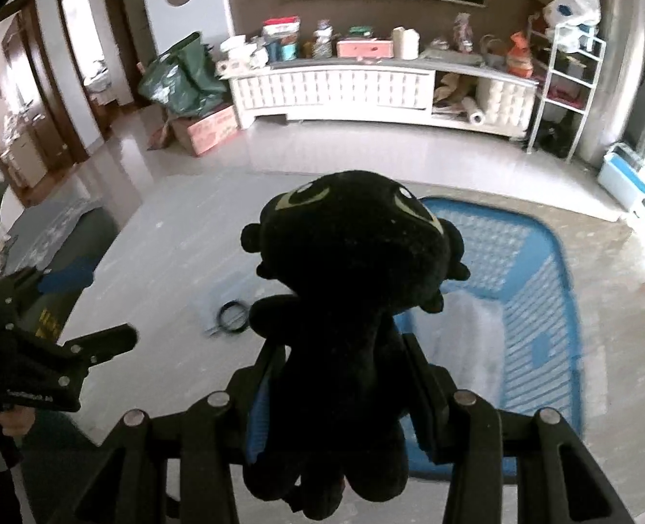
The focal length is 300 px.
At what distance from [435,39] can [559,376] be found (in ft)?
5.05

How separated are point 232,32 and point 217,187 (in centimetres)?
163.0

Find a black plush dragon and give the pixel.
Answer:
(349, 304)

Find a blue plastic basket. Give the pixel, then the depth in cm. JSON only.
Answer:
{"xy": [557, 304], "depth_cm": 19.8}

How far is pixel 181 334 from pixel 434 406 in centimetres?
35.0

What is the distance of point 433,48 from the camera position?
108.8 cm

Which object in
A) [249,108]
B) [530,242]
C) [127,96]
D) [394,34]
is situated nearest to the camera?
[530,242]

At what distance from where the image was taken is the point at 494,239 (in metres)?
0.27

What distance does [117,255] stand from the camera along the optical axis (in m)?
0.46

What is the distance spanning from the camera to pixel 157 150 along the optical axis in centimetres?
169.7

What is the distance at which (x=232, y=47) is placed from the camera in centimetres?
120.4

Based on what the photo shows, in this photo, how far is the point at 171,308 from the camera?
368 mm

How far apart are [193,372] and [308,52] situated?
1481 mm

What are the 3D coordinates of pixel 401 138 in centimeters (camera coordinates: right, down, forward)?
(39.5, -63.1, 137.1)

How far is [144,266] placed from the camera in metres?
0.43

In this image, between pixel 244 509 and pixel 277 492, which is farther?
pixel 244 509

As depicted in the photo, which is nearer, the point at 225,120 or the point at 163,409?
the point at 163,409

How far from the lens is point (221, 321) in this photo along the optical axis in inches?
13.67

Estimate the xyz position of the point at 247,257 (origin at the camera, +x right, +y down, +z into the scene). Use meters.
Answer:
(-0.107, -0.007, 0.411)
